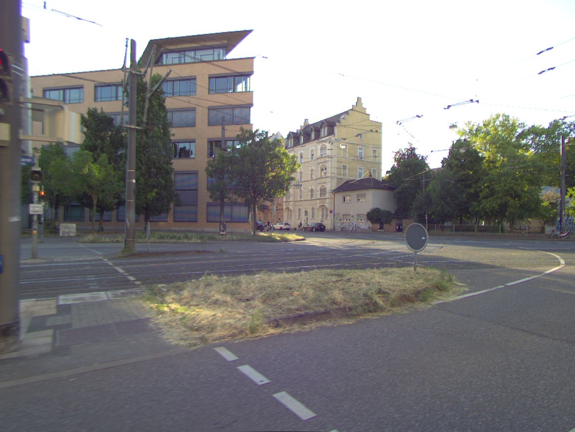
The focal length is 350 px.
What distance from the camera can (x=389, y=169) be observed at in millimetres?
53471

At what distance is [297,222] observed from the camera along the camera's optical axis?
6963 centimetres

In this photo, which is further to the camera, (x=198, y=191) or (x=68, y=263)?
(x=198, y=191)

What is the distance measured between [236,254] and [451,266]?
24.6 ft

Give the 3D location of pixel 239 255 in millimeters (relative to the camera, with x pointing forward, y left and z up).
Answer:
(13555, 1862, -1431)

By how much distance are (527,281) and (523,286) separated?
0.74 metres

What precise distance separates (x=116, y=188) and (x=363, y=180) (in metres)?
38.9

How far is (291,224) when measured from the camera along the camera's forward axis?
71.3 metres

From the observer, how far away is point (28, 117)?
200 inches

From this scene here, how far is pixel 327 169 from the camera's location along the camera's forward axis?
61848 mm

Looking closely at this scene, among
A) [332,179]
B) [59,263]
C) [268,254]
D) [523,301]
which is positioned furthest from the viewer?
[332,179]

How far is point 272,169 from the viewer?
30599 mm

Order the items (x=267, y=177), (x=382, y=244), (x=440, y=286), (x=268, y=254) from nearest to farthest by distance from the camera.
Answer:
(x=440, y=286) → (x=268, y=254) → (x=382, y=244) → (x=267, y=177)

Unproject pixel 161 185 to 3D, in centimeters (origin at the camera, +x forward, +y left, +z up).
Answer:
(3287, 1167, 273)

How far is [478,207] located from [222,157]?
28.3 m

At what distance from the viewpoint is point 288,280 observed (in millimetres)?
6715

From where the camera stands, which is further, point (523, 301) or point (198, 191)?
point (198, 191)

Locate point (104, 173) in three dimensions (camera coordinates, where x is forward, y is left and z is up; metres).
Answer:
(24.73, 12.79, 2.85)

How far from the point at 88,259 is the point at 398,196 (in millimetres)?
47250

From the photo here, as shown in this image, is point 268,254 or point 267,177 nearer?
point 268,254

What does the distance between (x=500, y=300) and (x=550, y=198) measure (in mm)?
46504

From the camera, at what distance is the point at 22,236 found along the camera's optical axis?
26.1 meters

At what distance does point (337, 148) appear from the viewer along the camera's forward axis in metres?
61.8
